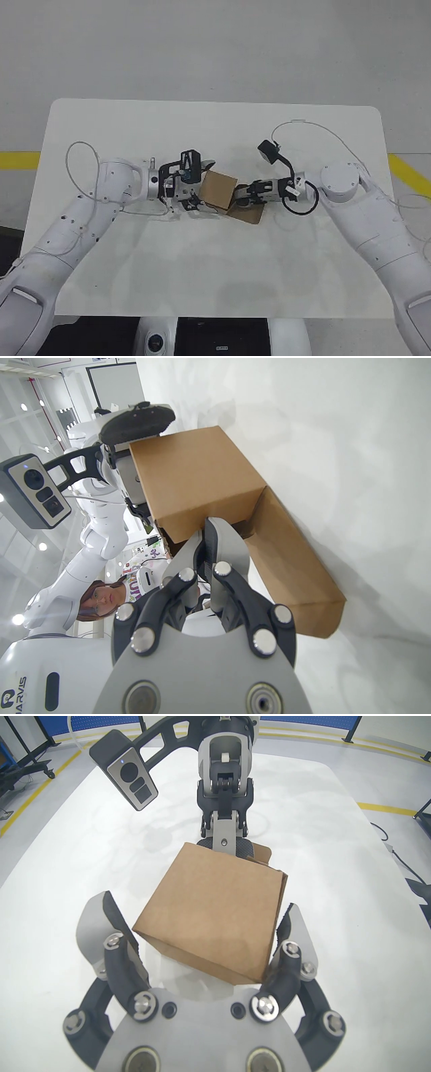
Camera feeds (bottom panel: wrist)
Q1. Please identify which of point (166, 898) and point (164, 822) is nearest the camera.
a: point (166, 898)
b: point (164, 822)
A1. a

Q2. Looking at this photo, what's the depth of point (221, 730)?
a: 3.9 cm
b: 7.3 cm
c: 2.1 cm
d: 13.5 cm
A2. d

Q3. Find the depth of point (332, 817).
a: 28.7 cm
b: 42.3 cm
A3. a

Q4. By what amount is point (354, 1034) deeper than the carton at (212, 915)?
a: 5.5 cm
b: 2.9 cm
c: 10.4 cm
A4. b

